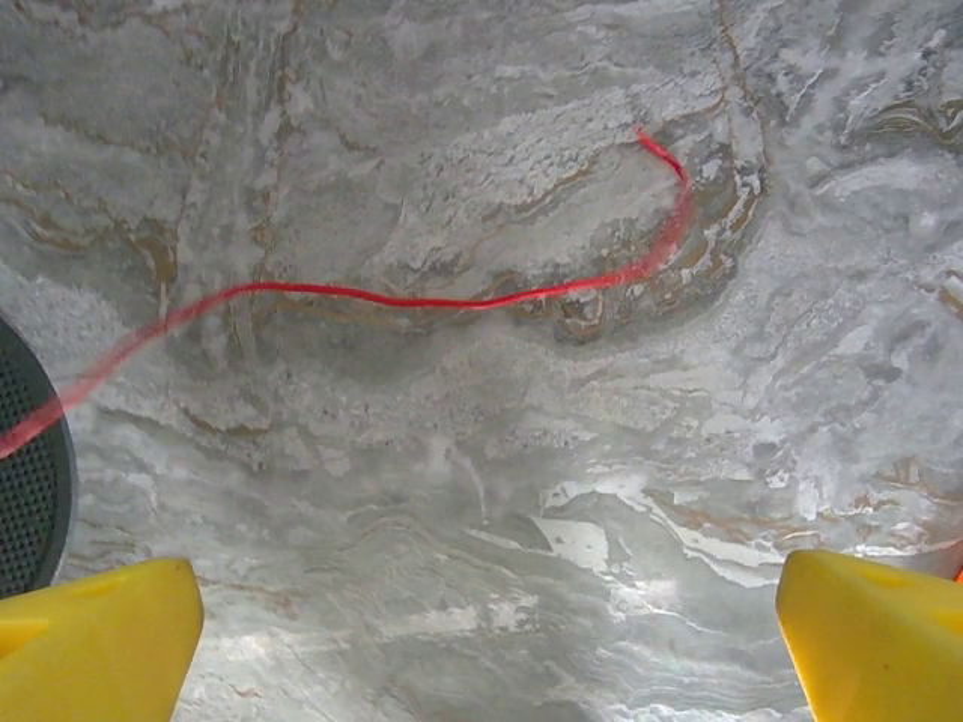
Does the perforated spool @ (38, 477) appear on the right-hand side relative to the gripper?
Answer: Nope.
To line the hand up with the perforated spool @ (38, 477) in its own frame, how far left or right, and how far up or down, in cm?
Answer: Go 20.4 centimeters to the left and 9.0 centimeters down.
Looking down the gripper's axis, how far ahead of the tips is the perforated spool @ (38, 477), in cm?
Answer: 15.0 centimeters more.
